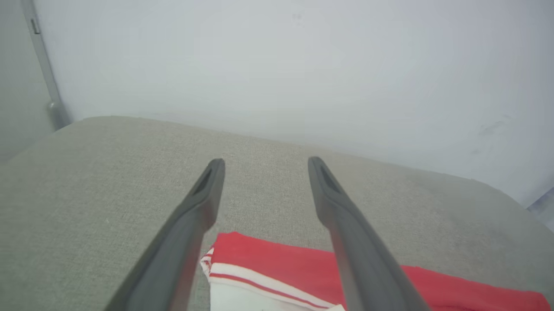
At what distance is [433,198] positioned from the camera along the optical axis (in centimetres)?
42.1

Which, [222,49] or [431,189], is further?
[222,49]

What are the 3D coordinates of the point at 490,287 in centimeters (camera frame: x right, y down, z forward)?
(28.6, 18.7, 26.1)

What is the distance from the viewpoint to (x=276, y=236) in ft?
0.880

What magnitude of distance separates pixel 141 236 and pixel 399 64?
2.233 feet

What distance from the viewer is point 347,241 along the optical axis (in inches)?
2.56

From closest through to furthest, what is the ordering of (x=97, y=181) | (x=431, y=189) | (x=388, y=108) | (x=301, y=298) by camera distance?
(x=301, y=298)
(x=97, y=181)
(x=431, y=189)
(x=388, y=108)

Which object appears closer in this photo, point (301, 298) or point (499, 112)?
point (301, 298)

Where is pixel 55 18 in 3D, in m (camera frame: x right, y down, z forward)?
(-0.575, -0.339, 0.511)

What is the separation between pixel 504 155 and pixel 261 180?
3.079 feet

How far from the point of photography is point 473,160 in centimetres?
74.4

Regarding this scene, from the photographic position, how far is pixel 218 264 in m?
0.225

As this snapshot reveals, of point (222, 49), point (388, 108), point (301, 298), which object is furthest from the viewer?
point (388, 108)

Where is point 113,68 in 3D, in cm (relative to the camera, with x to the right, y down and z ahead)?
(-46.0, -22.7, 58.5)

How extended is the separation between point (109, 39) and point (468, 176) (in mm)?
1269

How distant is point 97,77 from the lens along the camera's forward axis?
60.0cm

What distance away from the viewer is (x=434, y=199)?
16.48 inches

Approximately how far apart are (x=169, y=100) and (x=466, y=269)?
2.498ft

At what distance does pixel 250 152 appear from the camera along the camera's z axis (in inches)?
16.51

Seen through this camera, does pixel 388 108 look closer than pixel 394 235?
No

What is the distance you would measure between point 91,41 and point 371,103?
80.3cm

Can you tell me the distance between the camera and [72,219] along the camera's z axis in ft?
0.749
